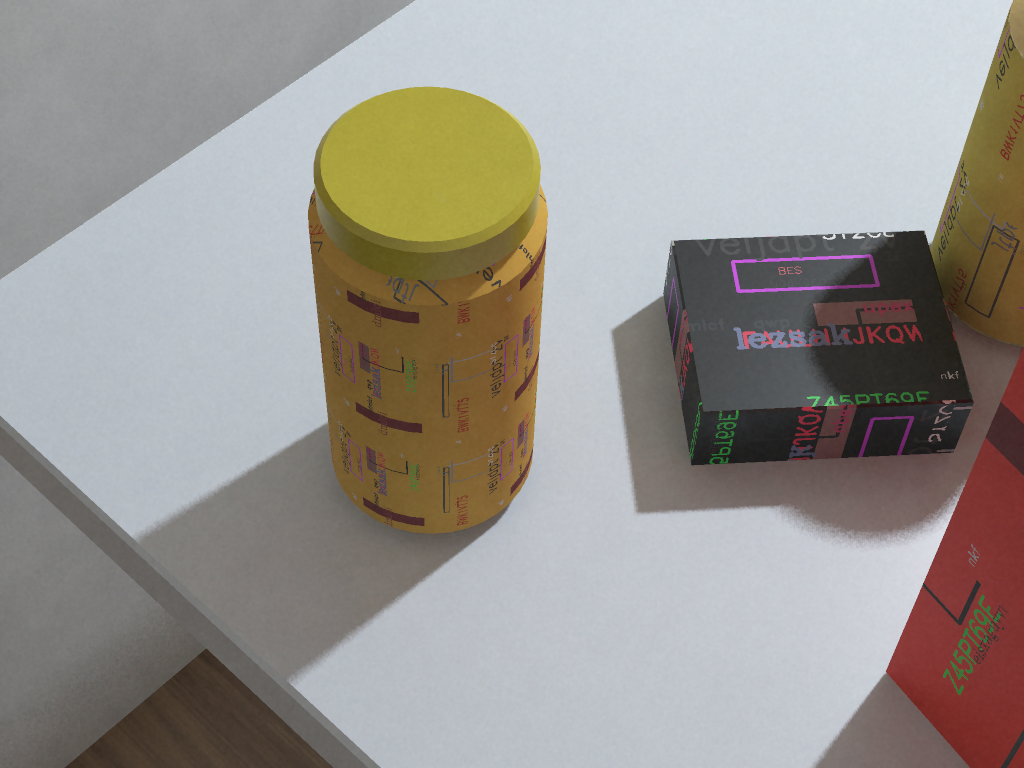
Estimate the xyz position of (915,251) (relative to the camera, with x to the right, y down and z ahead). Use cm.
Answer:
(13.7, -4.5, 59.4)

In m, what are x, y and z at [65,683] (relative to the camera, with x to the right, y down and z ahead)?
(-0.295, 0.198, 1.158)

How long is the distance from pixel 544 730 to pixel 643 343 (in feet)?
0.492

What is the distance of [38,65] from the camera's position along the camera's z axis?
808 mm

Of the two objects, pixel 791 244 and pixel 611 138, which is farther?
pixel 611 138

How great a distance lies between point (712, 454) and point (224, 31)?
43.7cm

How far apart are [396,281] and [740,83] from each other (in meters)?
0.270

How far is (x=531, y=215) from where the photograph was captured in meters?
0.463

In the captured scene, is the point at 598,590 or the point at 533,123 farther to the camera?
the point at 533,123

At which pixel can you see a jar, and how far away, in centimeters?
(429, 304), 45.9 centimeters

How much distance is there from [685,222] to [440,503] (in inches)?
6.46

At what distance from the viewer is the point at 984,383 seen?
59.9 cm

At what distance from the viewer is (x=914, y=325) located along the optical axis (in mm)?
575

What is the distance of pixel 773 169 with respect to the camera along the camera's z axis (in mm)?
656

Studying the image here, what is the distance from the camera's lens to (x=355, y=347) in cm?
48.5

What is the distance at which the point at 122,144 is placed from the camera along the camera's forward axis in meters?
0.885

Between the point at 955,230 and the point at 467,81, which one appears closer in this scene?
the point at 955,230

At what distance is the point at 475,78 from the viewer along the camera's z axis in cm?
68.1
